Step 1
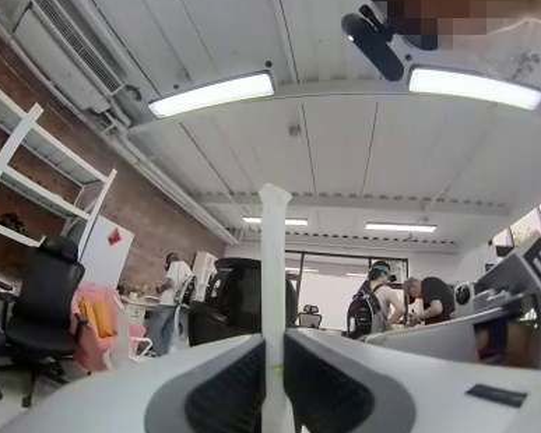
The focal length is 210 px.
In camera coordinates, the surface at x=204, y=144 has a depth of 2.3m.
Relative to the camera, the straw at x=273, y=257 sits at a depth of 0.1m.
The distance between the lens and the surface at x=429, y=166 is 2.0m.
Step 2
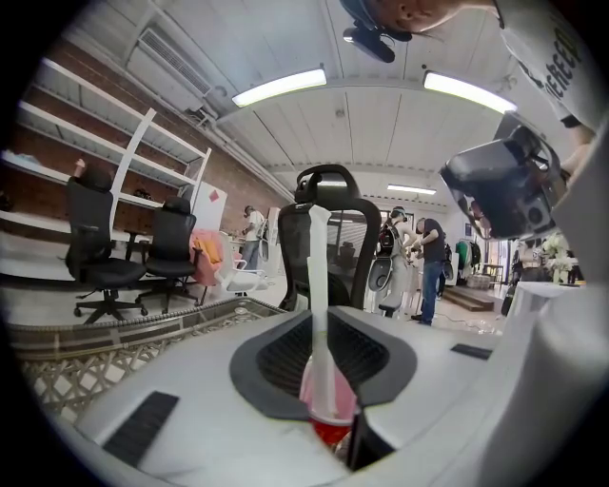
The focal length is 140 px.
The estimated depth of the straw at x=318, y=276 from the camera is 0.1m.
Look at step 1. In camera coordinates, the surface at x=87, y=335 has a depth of 1.0m.
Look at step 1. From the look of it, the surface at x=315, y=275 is 4.0m from the camera.
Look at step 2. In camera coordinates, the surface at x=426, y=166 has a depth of 2.1m.
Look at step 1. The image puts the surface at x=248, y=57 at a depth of 1.4m.
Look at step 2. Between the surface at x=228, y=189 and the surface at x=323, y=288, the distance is 2.8m.
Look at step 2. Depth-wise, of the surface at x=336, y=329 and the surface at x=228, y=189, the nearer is the surface at x=336, y=329.
